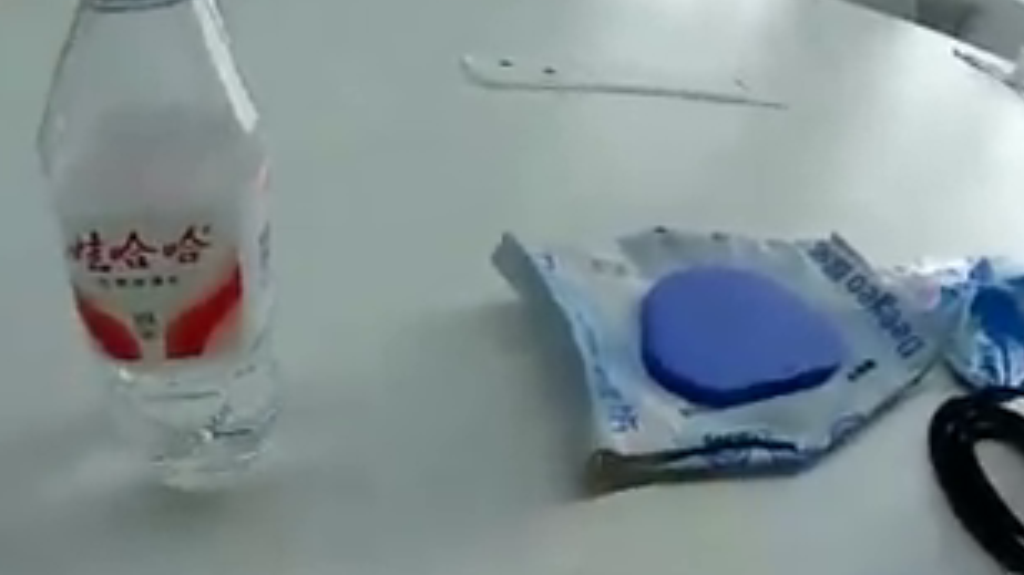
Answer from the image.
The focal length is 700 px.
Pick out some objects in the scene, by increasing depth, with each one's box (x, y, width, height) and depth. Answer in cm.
- blue white plastic packet: [492, 229, 452, 256], 24.1 cm
- blue oval object: [642, 266, 206, 143], 28.9 cm
- white plastic strip: [462, 57, 323, 53], 48.2 cm

